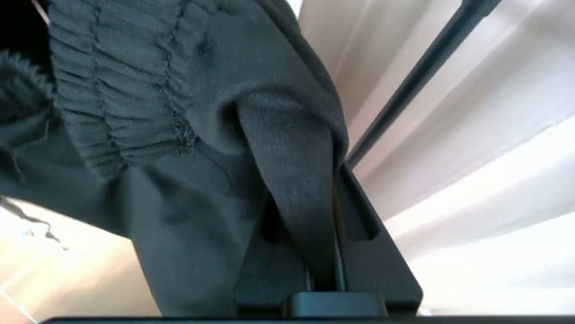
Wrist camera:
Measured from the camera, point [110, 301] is 102 cm away.
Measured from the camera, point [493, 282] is 73 cm away.
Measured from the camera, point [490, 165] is 51 cm away.
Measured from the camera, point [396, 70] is 45 cm away.
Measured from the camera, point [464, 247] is 67 cm away.
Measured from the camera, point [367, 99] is 52 cm away.
